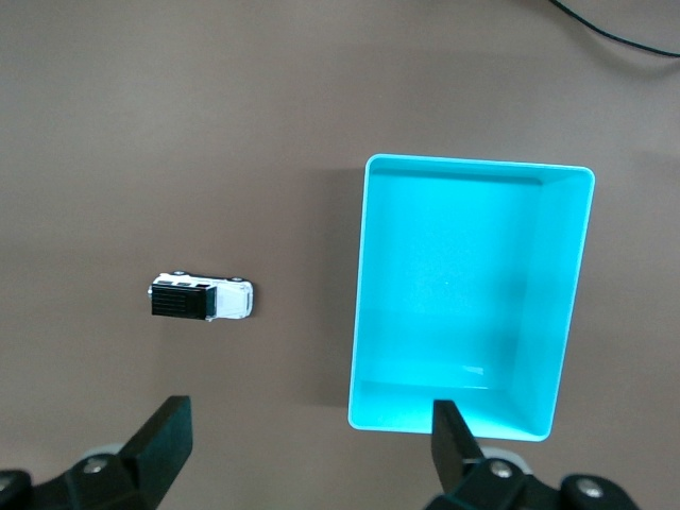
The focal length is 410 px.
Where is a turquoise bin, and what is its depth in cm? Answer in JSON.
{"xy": [471, 252], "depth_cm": 54.7}
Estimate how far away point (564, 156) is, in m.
0.520
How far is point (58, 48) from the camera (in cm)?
51.2
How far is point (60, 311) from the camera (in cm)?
57.8
